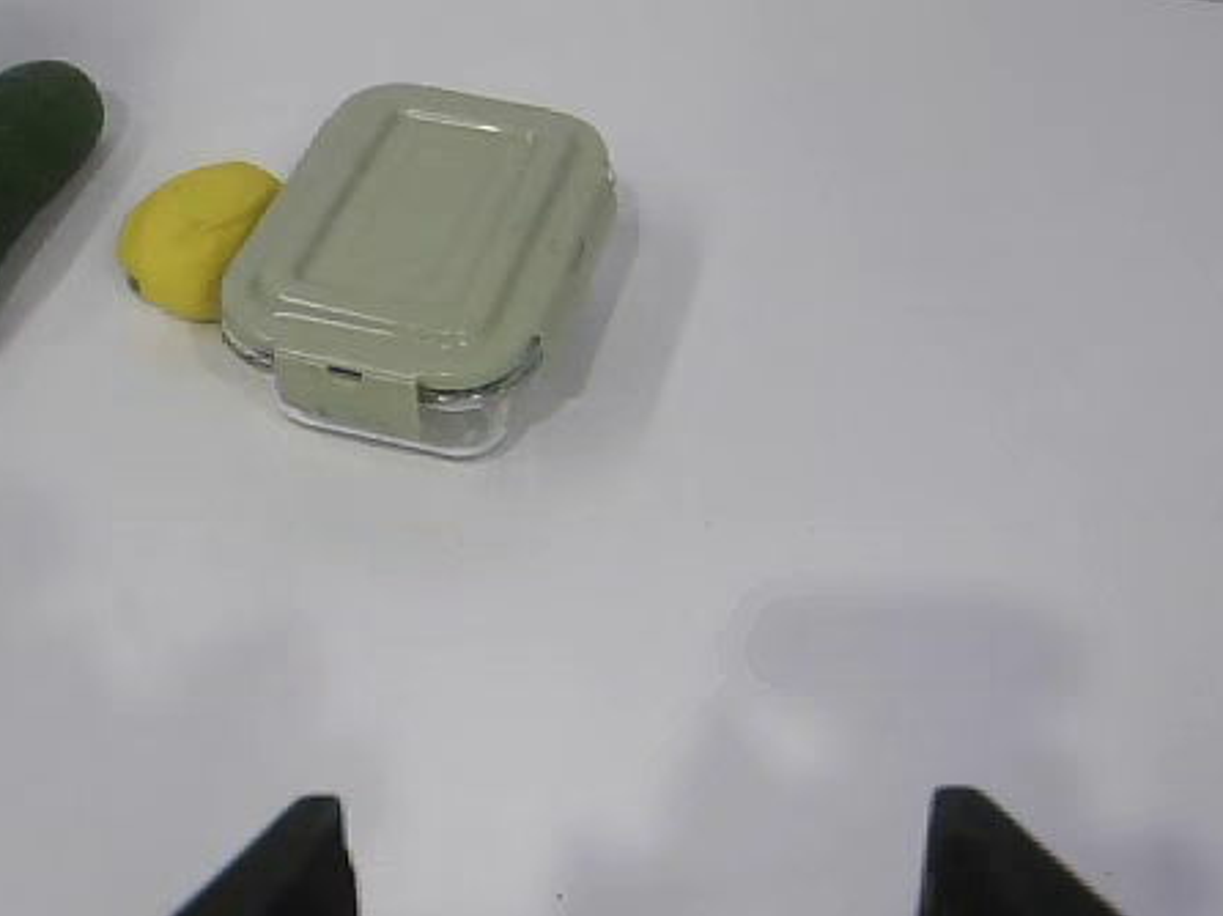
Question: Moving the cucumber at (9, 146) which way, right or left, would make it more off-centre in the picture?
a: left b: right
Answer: a: left

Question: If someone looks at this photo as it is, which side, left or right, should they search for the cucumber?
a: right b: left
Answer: b: left

